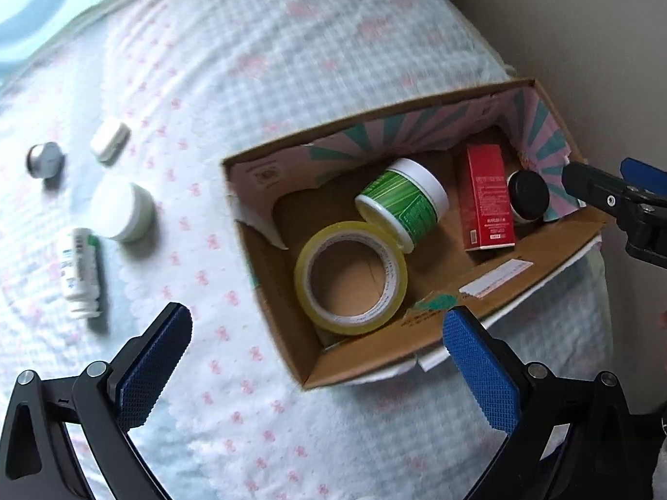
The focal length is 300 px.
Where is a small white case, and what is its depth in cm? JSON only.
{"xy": [110, 141], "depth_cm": 30.2}
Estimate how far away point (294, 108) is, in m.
0.318
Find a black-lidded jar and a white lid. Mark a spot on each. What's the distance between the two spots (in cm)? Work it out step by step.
Black-lidded jar: at (530, 195), depth ~ 24.5 cm
White lid: at (424, 182), depth ~ 23.1 cm
Offset in the image plane ~ 12.7 cm
Depth offset = 24.5 - 23.1 = 1.4 cm
Total distance = sqrt(offset in the image plane**2 + depth offset**2) = sqrt(12.7**2 + 1.4**2) = 12.8 cm
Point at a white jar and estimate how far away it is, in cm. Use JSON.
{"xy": [122, 211], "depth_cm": 26.1}
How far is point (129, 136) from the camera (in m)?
0.317
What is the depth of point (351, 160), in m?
0.271
